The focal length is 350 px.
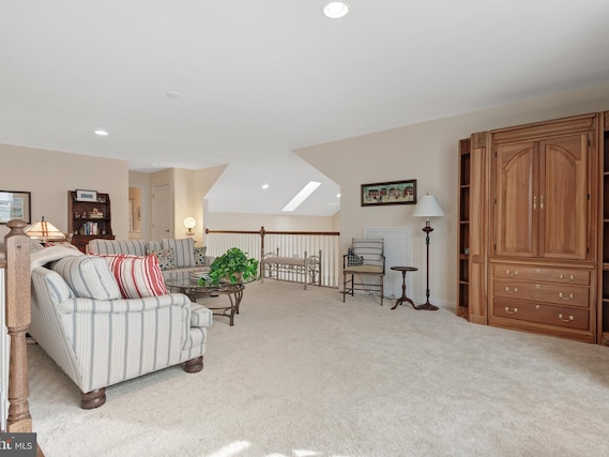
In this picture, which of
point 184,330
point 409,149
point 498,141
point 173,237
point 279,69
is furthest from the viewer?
point 173,237

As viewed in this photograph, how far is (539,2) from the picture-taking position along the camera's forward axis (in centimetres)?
219

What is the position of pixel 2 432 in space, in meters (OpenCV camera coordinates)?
(-1.17, 0.80, 1.35)

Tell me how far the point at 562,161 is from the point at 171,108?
4.18 m

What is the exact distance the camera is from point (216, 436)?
1.78 metres

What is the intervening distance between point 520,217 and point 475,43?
1.82m

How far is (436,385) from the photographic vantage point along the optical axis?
2.33 metres

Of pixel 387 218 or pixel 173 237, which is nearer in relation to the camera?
pixel 387 218

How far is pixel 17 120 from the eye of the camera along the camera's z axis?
14.8ft

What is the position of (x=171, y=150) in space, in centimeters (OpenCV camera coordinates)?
(-240, -142, 629)

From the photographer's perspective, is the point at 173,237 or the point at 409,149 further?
the point at 173,237

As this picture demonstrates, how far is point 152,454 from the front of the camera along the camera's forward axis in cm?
164

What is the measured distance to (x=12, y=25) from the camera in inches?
94.2

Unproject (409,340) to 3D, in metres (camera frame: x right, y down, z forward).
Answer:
(0.98, 1.05, 3.24)

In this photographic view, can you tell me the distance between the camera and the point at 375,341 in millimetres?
3212

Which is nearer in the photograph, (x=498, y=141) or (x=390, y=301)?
(x=498, y=141)

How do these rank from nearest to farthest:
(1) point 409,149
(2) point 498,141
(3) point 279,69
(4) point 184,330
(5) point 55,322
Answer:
1. (5) point 55,322
2. (4) point 184,330
3. (3) point 279,69
4. (2) point 498,141
5. (1) point 409,149

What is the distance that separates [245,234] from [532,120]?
17.8 ft

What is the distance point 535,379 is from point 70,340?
9.89ft

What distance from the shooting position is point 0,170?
5.67 meters

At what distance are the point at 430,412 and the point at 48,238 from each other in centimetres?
485

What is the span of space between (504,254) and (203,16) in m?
3.50

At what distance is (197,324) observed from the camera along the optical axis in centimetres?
257
